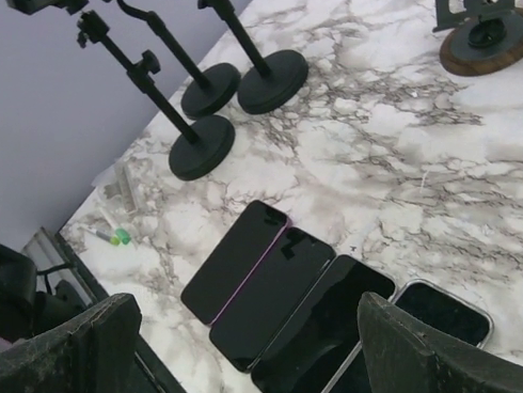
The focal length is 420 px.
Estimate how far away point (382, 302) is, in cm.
12.6
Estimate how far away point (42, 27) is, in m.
0.654
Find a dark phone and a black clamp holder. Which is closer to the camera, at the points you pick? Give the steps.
Dark phone: at (260, 223), depth ≈ 46.9 cm
Black clamp holder: at (276, 76), depth ≈ 58.7 cm
Compare the depths: 46.9 < 58.7
Closer: dark phone
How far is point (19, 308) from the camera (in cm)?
47.1
